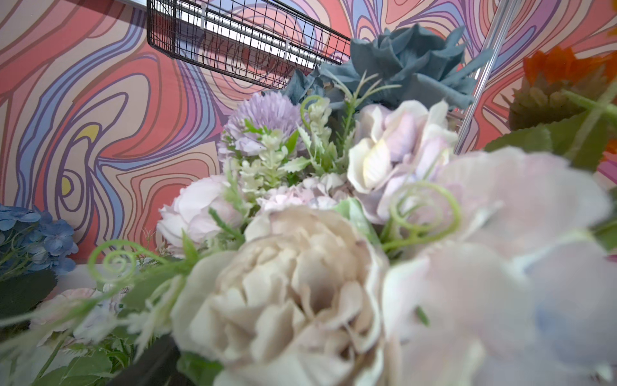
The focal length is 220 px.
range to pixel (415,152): 84 millimetres
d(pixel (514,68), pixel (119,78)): 925 millimetres
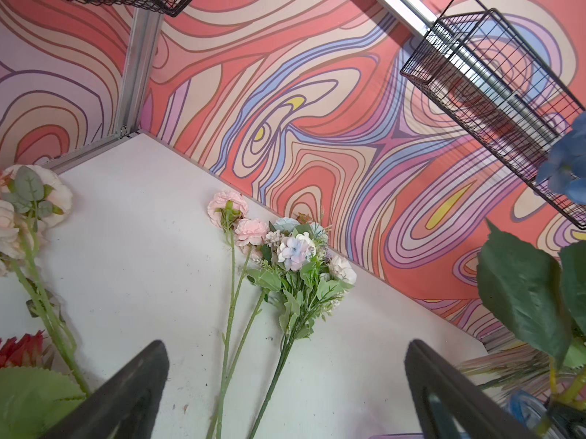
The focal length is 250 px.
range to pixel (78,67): 381 millimetres
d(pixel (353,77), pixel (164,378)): 546 millimetres
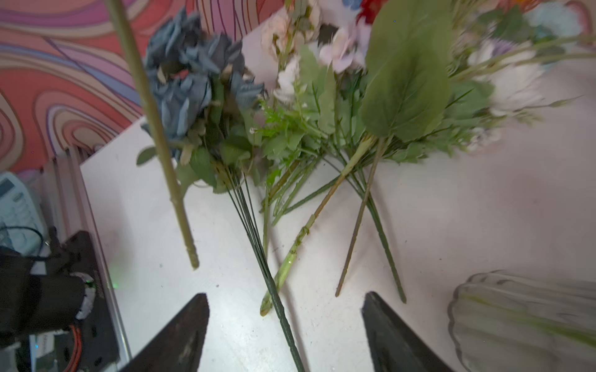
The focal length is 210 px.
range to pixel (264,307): 238 millimetres
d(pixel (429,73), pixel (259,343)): 308 millimetres
